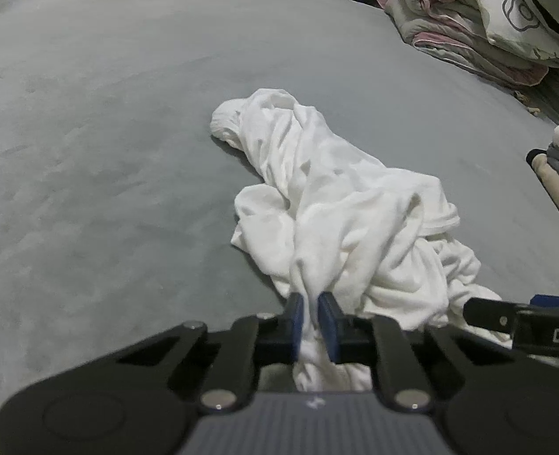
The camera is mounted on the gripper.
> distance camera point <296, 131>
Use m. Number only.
0.272
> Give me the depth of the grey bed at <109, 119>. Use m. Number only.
0.281
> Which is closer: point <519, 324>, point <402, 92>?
point <519, 324>
